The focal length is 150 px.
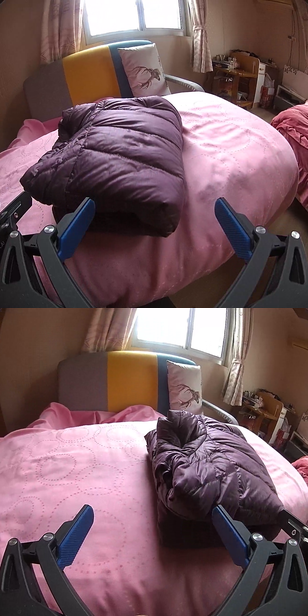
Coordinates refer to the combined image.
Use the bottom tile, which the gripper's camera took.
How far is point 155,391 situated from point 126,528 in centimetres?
106.0

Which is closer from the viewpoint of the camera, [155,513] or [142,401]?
[155,513]

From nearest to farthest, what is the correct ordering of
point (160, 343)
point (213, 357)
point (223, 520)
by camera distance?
point (223, 520) < point (160, 343) < point (213, 357)

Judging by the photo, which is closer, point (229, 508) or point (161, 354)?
point (229, 508)

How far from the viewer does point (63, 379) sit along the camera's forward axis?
77.6 cm

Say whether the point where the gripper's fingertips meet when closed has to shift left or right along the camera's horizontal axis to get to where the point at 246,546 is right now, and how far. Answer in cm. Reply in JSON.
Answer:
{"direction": "right", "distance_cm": 5.3}

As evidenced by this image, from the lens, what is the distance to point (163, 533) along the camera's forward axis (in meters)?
0.182

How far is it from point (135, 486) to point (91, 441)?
21.4 centimetres

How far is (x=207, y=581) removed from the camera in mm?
142

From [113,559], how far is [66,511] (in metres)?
0.119

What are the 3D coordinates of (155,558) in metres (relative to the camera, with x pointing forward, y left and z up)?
(0.171, -0.002, -0.132)

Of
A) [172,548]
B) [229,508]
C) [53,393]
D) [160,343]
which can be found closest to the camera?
[229,508]

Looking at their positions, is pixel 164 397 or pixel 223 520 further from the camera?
pixel 164 397

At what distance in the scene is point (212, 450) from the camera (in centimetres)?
19.7

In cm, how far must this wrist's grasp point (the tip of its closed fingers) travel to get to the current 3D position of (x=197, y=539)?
10.1

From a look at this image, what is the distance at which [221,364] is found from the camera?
4.567 ft

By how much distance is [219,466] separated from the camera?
0.531ft

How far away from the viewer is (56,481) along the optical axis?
0.856 ft

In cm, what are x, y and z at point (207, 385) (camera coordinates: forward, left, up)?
(143.5, -60.5, 87.6)

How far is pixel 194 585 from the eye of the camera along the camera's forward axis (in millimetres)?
138

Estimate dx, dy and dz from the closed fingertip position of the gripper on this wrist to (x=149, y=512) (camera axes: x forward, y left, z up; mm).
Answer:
(106, 6, -45)

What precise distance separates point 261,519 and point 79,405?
1.109 m

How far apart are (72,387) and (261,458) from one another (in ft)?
3.806

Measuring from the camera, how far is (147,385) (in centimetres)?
100.5

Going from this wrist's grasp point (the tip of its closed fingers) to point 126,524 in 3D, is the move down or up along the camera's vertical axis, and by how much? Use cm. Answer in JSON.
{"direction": "down", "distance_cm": 5.7}

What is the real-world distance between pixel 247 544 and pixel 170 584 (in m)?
0.141

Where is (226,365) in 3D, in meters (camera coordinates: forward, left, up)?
(1.366, -0.895, 1.207)
